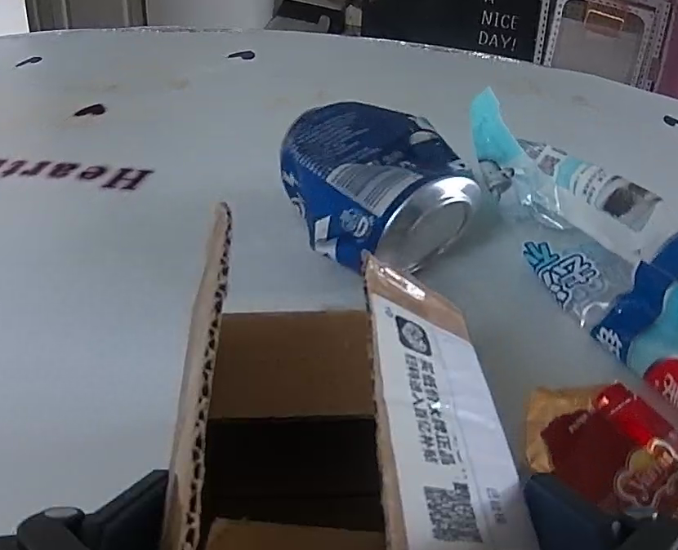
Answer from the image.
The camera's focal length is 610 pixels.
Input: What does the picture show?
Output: An open box held between dark gripper fingers above a white surface with a dented blue can, a crumpled clear plastic bottle and a red and gold wrapper.
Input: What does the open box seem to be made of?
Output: Corrugated cardboard
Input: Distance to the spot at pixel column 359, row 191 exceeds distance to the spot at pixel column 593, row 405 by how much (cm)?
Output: 7.5
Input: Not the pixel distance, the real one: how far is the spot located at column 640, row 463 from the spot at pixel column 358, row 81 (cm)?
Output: 41.9
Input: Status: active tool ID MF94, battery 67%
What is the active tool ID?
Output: The active tool ID is MF94.
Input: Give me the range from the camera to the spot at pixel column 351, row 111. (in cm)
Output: 31.0
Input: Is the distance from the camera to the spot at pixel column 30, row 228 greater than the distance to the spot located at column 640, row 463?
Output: Yes
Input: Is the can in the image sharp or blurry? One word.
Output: Sharp
